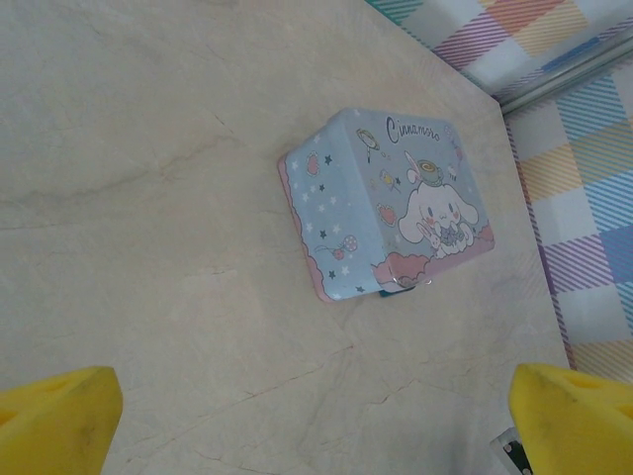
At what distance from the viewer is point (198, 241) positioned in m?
0.248

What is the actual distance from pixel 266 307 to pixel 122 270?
9.6cm

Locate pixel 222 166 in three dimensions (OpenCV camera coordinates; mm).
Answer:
(-63, -51, 276)

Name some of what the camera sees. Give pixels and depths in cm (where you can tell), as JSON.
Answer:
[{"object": "padlock", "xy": [387, 293]}, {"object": "tin", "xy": [391, 198], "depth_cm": 26.8}]

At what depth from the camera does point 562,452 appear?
7.6cm

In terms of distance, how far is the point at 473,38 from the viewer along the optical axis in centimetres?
61.1

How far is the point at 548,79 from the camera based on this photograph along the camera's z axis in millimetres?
714

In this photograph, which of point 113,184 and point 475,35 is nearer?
point 113,184

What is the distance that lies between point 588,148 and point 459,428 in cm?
57.9

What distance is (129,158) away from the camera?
23.3 cm

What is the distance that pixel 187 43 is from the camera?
287 millimetres

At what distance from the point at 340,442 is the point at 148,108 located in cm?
26.4

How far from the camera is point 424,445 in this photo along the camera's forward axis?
331 millimetres

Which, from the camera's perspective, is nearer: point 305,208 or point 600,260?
point 305,208

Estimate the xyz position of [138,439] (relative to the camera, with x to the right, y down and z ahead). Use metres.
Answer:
(-0.087, 0.102, 0.195)

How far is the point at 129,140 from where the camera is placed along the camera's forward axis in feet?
0.776

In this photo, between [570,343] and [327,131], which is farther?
[570,343]

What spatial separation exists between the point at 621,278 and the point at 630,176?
6.62 inches
